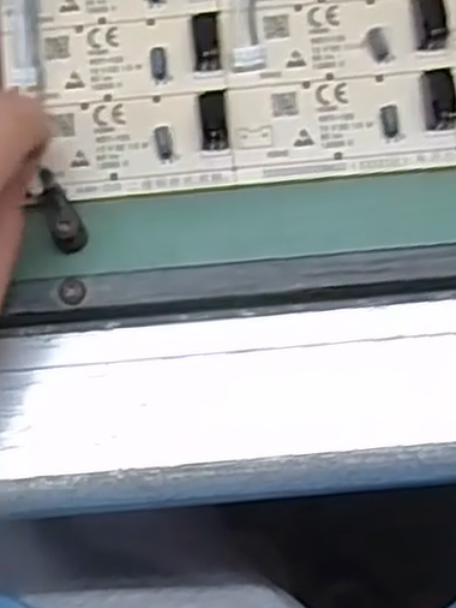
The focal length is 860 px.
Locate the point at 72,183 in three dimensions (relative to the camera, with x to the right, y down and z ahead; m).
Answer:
(-0.045, -0.034, 0.254)

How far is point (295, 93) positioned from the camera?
0.855 ft

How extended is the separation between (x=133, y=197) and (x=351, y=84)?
71mm

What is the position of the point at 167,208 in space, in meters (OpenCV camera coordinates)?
(-0.018, -0.027, 0.253)

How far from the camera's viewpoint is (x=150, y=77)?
261 millimetres

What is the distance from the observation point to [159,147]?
25.4cm

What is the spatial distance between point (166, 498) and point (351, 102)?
12.6 cm

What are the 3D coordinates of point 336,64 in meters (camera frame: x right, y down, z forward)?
(0.031, -0.069, 0.263)

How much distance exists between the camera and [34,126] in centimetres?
22.0

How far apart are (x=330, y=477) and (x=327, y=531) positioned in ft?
1.950

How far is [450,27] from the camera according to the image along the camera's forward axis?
0.866 ft

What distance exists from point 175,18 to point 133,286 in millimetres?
83

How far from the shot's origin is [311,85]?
0.261 meters

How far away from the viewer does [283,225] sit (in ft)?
0.829

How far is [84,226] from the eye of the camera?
250mm

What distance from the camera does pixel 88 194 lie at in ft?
0.833

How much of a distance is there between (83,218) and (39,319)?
3.4cm
